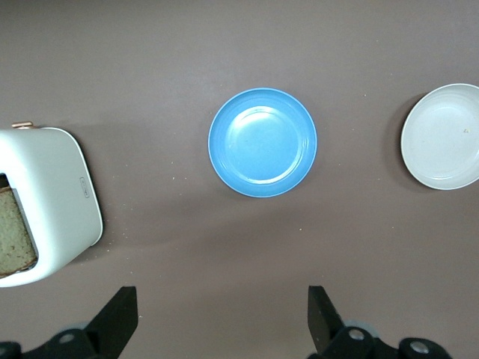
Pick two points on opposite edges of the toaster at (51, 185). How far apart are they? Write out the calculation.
True size ≈ 24.1 cm
Edges: (51, 127), (51, 274)
Size in pixels = 274 - 127 = 147 px
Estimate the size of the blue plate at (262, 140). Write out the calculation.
True size ≈ 19.8 cm
Edges: (224, 181), (301, 104)
Size in pixels = sqrt((301 - 224)^2 + (181 - 104)^2) = 109 px
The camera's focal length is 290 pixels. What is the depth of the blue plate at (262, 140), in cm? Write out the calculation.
Depth = focal length * true size / size in pixels = 290 * 19.8 / 109 = 52.7 cm
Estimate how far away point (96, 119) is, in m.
0.529
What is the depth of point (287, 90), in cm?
53.5
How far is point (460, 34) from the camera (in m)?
0.529
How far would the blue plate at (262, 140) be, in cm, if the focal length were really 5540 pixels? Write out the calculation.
Depth = focal length * true size / size in pixels = 5540 * 19.8 / 109 = 1006.3 cm
